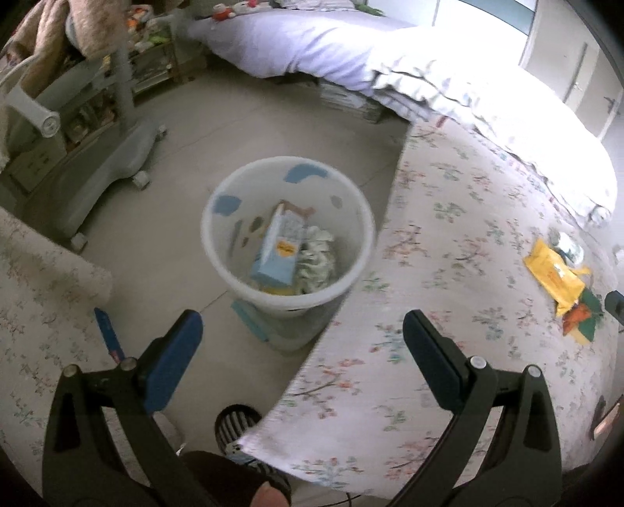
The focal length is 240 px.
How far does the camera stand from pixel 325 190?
0.310m

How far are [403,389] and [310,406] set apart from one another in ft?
0.257

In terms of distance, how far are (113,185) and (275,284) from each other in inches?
32.31

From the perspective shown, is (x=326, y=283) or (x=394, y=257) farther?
(x=326, y=283)

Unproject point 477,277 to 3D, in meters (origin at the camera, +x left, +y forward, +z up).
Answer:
(-0.195, 0.215, -0.036)

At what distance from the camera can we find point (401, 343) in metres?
0.182

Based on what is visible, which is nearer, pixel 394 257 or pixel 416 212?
pixel 394 257

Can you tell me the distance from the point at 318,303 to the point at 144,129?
36.18 inches

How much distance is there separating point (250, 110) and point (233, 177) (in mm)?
808

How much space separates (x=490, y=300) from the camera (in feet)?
0.662

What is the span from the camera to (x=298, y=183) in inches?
12.59

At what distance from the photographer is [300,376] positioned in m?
0.187

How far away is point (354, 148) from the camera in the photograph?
2.601 feet

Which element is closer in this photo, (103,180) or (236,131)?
(103,180)

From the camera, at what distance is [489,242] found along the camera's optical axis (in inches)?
9.40

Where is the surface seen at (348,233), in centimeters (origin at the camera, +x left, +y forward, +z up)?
(-6.0, 30.6, 1.5)

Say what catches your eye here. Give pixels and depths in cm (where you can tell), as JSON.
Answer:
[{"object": "round white plastic bin", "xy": [234, 273]}, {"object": "blue-and-white carton", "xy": [279, 250], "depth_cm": 31.2}]

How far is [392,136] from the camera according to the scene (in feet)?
2.791
